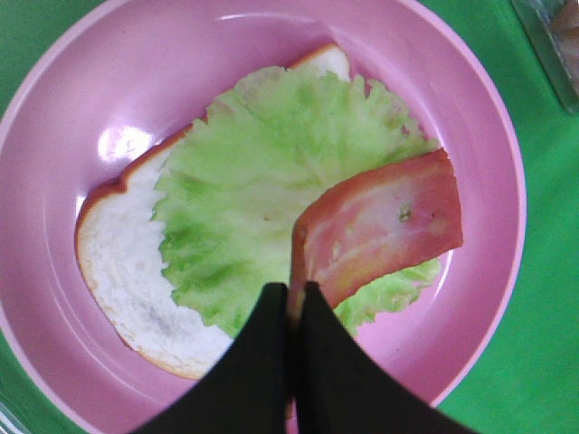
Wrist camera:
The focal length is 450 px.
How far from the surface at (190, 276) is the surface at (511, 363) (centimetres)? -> 17.5
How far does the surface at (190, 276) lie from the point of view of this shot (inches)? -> 6.8
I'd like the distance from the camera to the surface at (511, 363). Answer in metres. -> 0.235
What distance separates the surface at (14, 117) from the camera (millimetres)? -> 148
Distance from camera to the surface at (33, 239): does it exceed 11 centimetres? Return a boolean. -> true
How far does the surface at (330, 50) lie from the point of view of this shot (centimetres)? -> 16.9
